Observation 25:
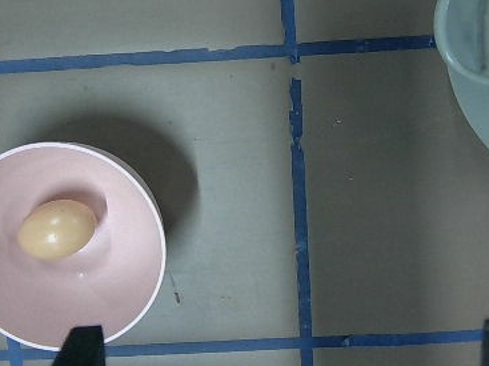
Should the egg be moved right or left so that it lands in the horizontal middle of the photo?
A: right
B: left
A: right
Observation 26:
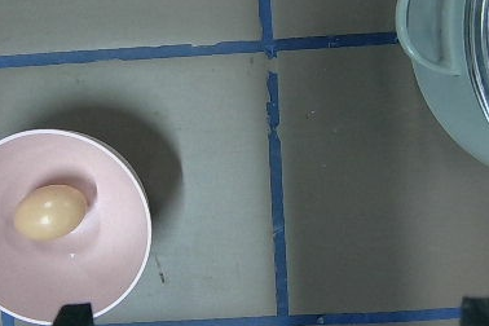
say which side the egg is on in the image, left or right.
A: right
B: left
B: left
